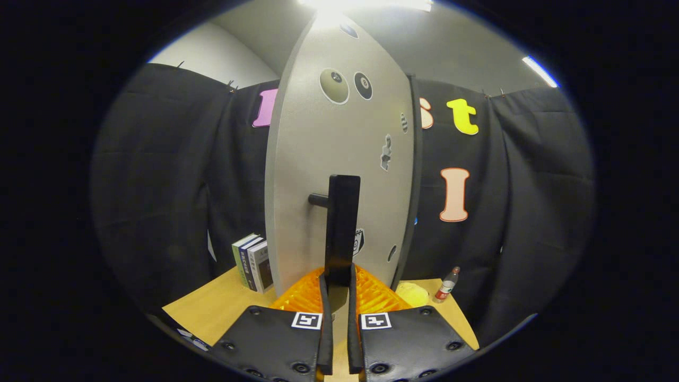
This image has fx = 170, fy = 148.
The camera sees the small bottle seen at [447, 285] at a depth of 295 mm.
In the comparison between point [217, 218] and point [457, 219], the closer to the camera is point [457, 219].
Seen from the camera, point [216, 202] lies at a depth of 651 mm.
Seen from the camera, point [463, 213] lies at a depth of 433 mm.
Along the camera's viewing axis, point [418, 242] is 471 mm out.
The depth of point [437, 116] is 412 mm.
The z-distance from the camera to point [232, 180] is 620 mm.
